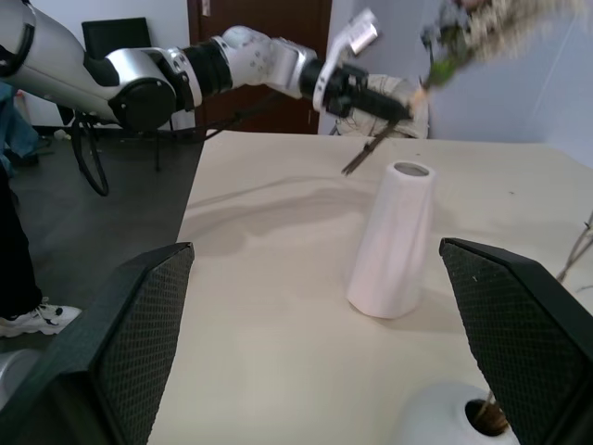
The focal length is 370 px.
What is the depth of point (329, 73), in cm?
40.7
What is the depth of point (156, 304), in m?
0.075
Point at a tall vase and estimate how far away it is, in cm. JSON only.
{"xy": [394, 236], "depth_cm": 31.7}
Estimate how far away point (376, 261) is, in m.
0.332
